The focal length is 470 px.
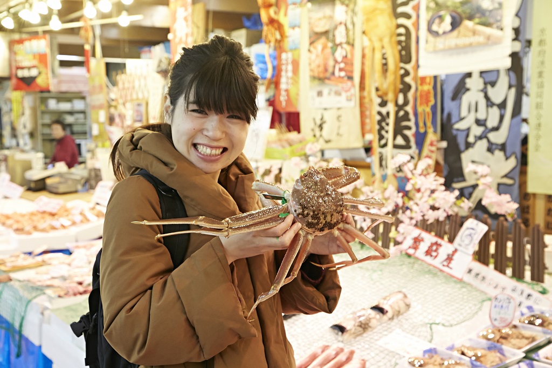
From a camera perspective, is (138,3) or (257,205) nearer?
(257,205)

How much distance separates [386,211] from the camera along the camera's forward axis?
119 inches

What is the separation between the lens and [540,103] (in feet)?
8.75

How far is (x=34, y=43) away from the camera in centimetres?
704

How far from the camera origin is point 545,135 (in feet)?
8.79

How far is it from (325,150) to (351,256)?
8.88ft

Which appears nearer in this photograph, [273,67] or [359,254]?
[359,254]

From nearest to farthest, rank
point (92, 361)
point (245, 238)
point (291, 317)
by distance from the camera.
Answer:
1. point (245, 238)
2. point (92, 361)
3. point (291, 317)

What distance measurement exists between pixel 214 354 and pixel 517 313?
62.8 inches

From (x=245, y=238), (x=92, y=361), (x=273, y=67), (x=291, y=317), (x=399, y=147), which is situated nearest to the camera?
(x=245, y=238)

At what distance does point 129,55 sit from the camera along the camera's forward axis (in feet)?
21.3

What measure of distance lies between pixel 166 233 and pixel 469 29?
98.1 inches

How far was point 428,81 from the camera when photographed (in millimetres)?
3068

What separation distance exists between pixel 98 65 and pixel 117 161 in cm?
555

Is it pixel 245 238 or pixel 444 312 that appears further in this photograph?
pixel 444 312

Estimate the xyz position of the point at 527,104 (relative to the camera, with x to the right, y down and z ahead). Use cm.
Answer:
(155, -49, 286)

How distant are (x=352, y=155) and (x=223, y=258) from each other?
2830mm

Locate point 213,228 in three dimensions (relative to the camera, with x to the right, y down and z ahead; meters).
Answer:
(-0.13, 0.09, 0.98)

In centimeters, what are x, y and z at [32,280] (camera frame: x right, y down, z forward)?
(-129, 51, 246)

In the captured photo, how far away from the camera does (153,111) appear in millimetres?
4852

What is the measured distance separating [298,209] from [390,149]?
94.4 inches

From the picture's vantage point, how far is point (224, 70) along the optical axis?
3.33 ft

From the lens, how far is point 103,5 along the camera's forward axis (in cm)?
474
